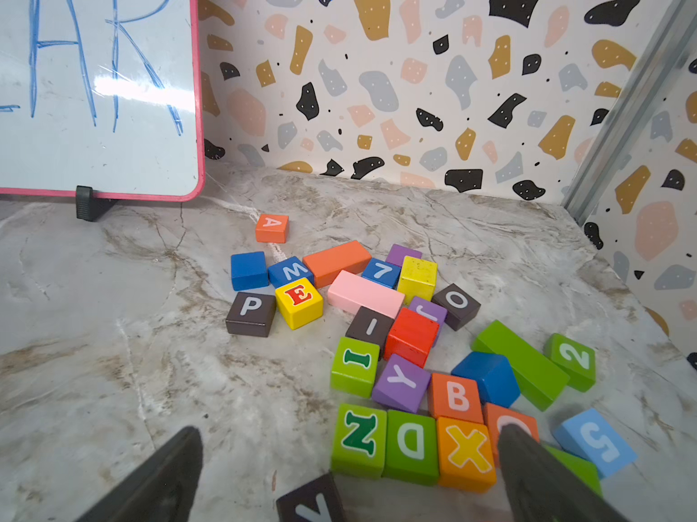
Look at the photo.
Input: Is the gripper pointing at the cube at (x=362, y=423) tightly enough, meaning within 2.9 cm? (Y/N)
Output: N
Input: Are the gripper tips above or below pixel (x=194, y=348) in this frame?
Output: The gripper tips appear below pixel (x=194, y=348) in the frame.
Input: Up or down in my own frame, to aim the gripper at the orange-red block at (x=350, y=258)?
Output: In the gripper frame, pointing straight at the orange-red block at (x=350, y=258) requires the gripper to move down.
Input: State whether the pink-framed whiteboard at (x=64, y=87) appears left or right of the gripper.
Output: Compared with the jaws, the pink-framed whiteboard at (x=64, y=87) is off to the left.
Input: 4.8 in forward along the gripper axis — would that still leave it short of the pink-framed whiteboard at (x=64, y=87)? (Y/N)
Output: Y
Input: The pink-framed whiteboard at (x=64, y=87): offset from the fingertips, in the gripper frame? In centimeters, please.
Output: In gripper coordinates, the offset from the fingertips to the pink-framed whiteboard at (x=64, y=87) is 28.2 cm left, 10.4 cm up and 27.3 cm forward.
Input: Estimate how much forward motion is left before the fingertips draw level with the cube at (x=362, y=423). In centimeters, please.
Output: Looking down the gripper's axis, the fingertips are behind the cube at (x=362, y=423) by 5.5 cm.
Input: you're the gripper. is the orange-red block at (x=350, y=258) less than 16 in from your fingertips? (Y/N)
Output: Y
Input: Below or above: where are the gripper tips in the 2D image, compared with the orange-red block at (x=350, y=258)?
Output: The gripper tips appear below the orange-red block at (x=350, y=258) in the 2D image.
